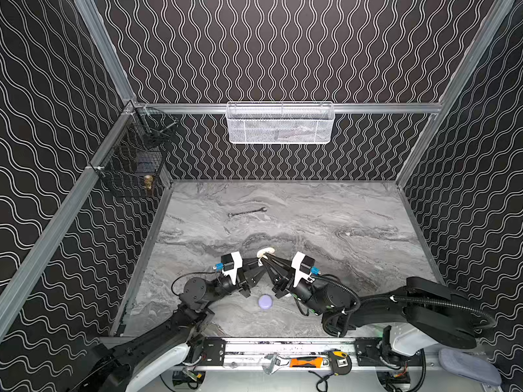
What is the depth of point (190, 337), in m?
0.60
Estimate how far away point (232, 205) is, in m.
1.14
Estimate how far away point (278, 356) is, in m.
0.75
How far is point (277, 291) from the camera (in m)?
0.63
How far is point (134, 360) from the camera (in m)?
0.47
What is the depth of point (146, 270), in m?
0.94
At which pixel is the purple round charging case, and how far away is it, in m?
(265, 302), 0.845 m
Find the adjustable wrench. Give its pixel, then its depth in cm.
(269, 362), 73.7 cm
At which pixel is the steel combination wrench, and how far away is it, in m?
(261, 208), 1.118 m
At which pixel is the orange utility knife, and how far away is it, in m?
(318, 362), 0.734 m
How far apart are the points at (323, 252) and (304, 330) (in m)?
0.31
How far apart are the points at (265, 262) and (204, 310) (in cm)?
19.9
